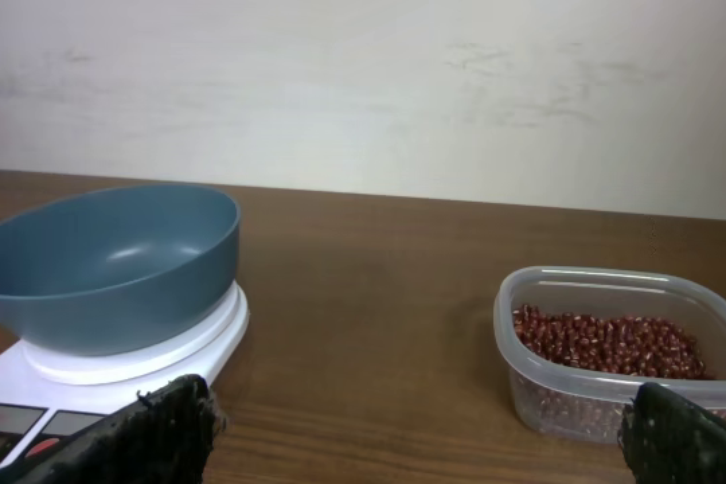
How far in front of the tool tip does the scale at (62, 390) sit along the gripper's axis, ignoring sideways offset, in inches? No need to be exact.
6 in.
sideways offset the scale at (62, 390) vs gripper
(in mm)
239 mm left.
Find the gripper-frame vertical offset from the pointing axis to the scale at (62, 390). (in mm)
136 mm down.
